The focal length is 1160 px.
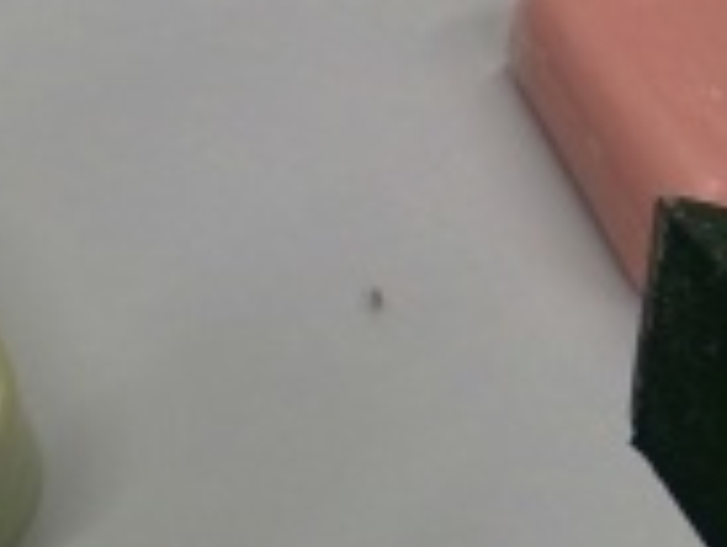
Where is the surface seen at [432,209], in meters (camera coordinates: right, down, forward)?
(0.014, -0.014, 0.249)

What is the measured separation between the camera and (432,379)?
22.6cm

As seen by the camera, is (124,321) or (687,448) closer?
(687,448)

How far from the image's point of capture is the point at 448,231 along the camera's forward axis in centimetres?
24.7

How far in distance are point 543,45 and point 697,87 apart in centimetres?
3.2

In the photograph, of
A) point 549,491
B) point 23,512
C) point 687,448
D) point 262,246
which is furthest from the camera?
point 262,246

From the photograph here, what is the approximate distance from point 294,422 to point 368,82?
0.09m

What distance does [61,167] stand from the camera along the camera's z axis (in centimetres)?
24.2

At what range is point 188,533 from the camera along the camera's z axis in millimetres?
202

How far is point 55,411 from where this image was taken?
0.692 feet

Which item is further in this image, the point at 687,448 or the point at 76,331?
the point at 76,331

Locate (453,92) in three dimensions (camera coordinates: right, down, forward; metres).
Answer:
(0.020, -0.042, 0.269)

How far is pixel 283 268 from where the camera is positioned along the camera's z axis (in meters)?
0.24

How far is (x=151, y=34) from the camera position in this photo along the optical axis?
0.878 ft

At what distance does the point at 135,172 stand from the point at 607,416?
0.11 m

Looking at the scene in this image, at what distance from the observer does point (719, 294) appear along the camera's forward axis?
0.10 meters

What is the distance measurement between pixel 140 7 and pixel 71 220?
0.07m

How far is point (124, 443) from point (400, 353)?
0.185ft

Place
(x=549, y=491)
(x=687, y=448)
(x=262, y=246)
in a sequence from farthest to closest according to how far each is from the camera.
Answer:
(x=262, y=246) → (x=549, y=491) → (x=687, y=448)

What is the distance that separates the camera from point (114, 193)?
24.0cm

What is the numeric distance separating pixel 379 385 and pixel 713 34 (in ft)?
0.34

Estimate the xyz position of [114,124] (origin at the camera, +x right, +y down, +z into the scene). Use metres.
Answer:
(-0.056, -0.033, 0.250)
